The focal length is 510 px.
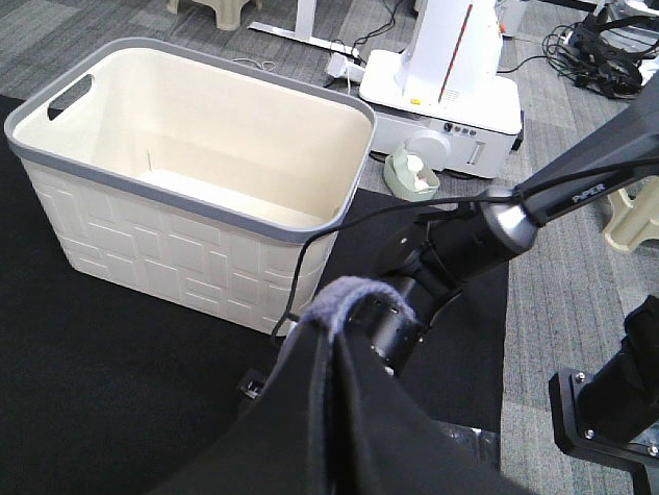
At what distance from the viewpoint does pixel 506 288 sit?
69.4cm

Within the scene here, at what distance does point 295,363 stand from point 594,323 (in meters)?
1.436

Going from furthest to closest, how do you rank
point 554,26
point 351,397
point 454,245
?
point 554,26 > point 454,245 > point 351,397

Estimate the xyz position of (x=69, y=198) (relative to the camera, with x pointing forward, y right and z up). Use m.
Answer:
(0.514, -0.260, 0.049)

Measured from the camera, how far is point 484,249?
16.35 inches

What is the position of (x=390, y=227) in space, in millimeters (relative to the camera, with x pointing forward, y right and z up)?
(739, 89, 29)

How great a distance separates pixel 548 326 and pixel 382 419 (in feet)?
4.481

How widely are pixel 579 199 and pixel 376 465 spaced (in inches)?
15.24

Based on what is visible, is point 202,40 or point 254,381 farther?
point 202,40

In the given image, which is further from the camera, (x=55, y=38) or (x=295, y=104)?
(x=55, y=38)

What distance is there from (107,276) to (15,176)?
23.7cm

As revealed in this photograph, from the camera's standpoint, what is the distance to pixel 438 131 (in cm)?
157.6

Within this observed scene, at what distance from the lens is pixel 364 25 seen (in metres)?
2.218

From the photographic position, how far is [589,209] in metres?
1.637

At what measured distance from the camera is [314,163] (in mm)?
652

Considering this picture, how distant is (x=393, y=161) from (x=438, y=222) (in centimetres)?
119.5

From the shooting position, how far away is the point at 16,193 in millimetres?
687

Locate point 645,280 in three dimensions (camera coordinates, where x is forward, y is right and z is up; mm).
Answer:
(1469, 890, -92)

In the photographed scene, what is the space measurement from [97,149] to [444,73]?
1.138 metres

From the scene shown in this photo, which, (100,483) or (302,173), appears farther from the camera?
(302,173)

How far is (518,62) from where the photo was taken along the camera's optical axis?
2295 millimetres

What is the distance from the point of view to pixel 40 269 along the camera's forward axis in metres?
0.617

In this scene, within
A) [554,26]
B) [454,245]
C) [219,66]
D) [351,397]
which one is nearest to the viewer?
[351,397]
